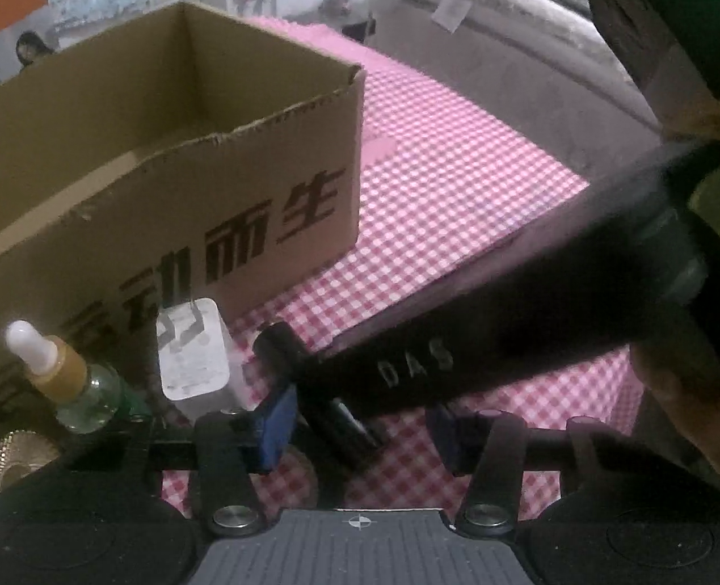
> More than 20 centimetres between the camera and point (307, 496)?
Nope
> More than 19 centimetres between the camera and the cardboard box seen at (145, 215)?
Nope
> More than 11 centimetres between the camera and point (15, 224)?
Yep
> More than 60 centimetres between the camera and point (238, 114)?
Nope
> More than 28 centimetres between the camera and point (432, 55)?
Yep
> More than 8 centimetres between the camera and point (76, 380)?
Yep
